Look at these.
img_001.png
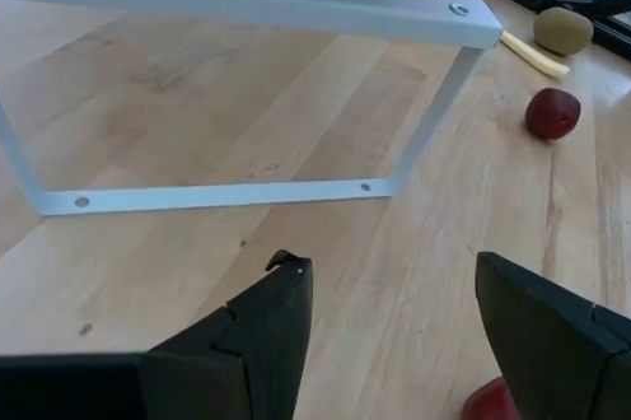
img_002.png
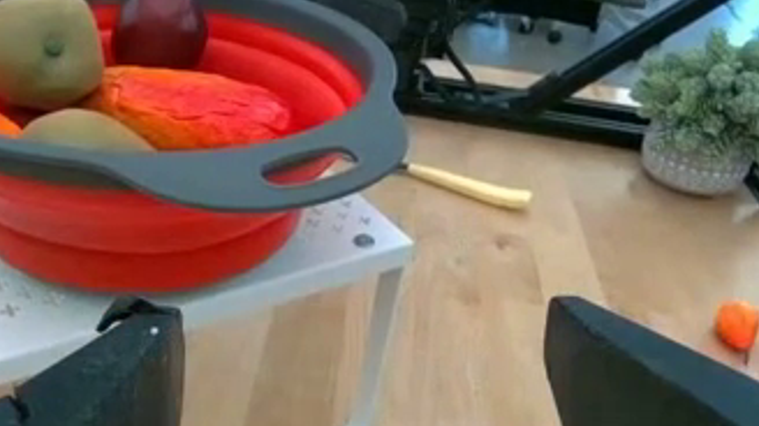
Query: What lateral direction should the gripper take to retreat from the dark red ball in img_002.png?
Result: Right
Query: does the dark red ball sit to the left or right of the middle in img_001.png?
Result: Right
